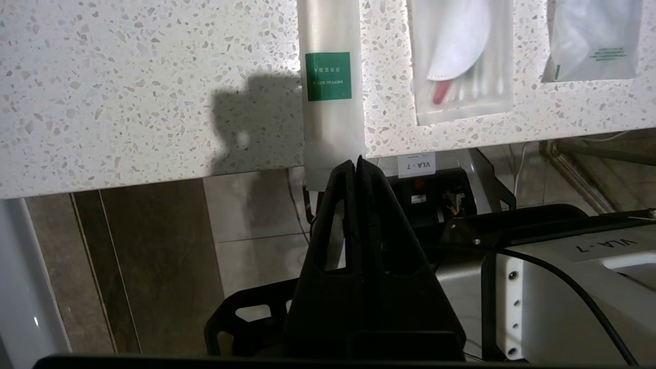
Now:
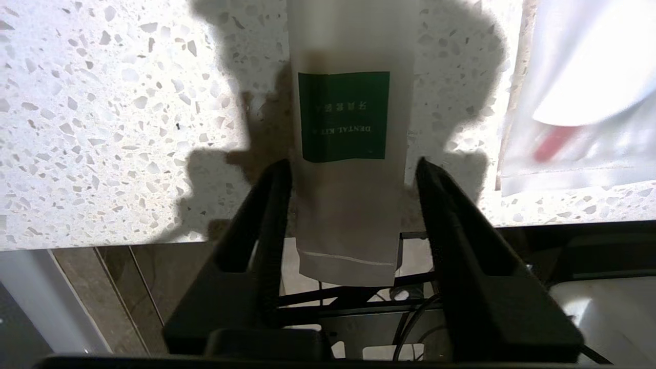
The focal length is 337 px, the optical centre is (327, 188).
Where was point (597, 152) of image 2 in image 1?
[464, 96]
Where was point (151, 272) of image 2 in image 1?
[141, 328]
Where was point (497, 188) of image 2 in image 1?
[418, 124]
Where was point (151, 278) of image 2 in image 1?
[141, 334]
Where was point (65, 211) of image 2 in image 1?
[156, 151]
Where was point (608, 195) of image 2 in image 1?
[481, 126]
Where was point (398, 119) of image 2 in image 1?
[357, 81]
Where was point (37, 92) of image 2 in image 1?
[160, 72]
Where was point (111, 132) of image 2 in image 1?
[196, 95]
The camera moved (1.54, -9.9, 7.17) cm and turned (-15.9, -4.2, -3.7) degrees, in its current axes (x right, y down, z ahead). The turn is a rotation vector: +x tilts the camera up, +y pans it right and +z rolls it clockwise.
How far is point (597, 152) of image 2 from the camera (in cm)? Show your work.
In image 1: (464, 96)
Lens distortion: small
Without the rotation = (464, 96) rotated by (15.9, 4.2, 3.7) degrees = (524, -10)
Disparity in y = -10 − 152 = -162 px
Pixels from centre = -10 − 188 = -198 px
Depth = (focal length × move down − pixels from centre × move ahead) ÷ disparity = (337 × (-9.9) − (-198) × 7.17) ÷ (-162) = (-3336.3 − (-1419.66)) ÷ (-162) = -1916.64 ÷ (-162) = 11.8 cm
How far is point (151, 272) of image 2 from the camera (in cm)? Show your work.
In image 1: (141, 328)
Lens distortion: small
Without the rotation = (141, 328) rotated by (15.9, 4.2, 3.7) degrees = (178, 214)
Disparity in y = 214 − 272 = -58 px
Pixels from centre = 214 − 188 = 26 px
Depth = (focal length × move down − pixels from centre × move ahead) ÷ disparity = (337 × (-9.9) − 26 × 7.17) ÷ (-58) = (-3336.3 − 186.42) ÷ (-58) = -3522.72 ÷ (-58) = 60.7 cm
